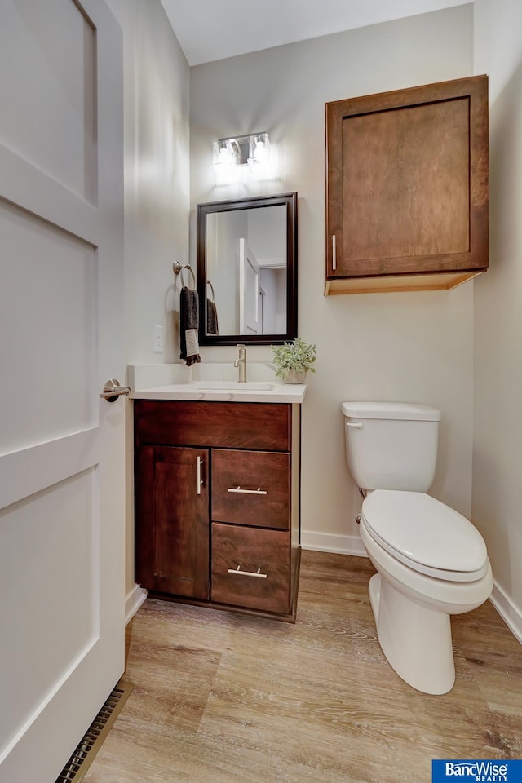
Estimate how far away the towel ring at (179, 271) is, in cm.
168.2
